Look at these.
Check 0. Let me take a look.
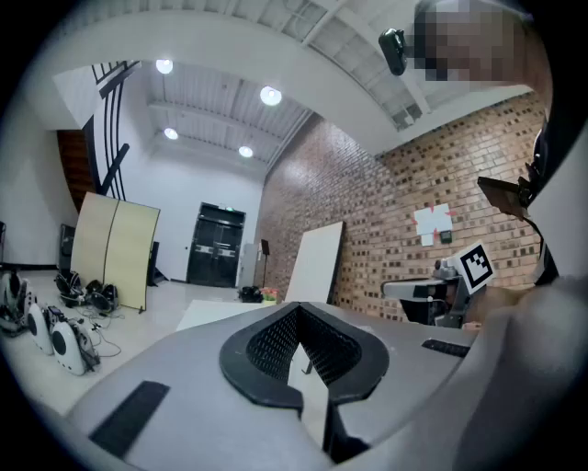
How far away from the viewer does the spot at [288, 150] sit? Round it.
15 ft.
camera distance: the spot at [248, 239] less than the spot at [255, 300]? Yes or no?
No.
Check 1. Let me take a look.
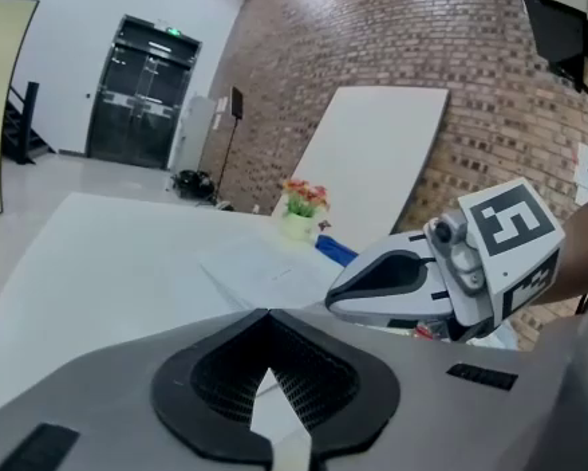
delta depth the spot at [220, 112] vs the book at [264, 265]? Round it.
9 ft.
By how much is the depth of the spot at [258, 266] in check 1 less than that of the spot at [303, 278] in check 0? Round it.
5 ft.
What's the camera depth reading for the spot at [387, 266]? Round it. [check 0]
4 ft.
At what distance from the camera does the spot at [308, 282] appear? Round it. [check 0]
6 ft.
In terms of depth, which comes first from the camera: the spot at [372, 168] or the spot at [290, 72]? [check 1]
The spot at [372, 168].
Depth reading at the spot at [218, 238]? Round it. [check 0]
17 ft.
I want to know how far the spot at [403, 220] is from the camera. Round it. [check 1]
4 ft.
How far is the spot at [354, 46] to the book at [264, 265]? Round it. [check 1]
7 ft.
